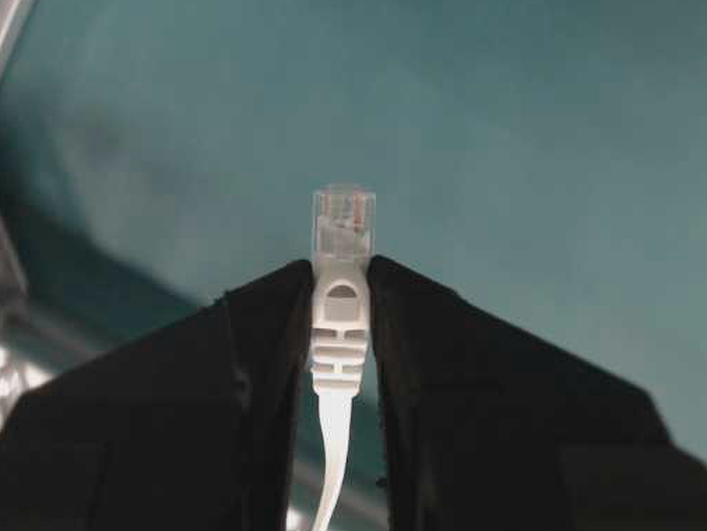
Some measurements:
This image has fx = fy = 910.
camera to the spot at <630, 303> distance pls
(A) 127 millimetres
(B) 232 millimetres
B

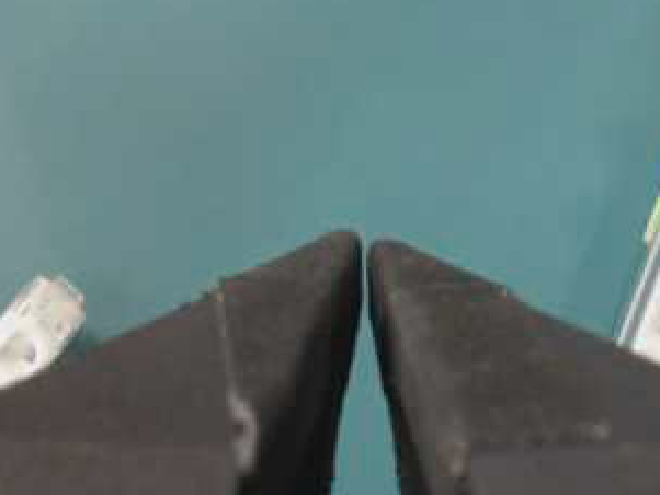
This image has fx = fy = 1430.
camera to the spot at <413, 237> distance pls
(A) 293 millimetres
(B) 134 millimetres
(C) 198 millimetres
A

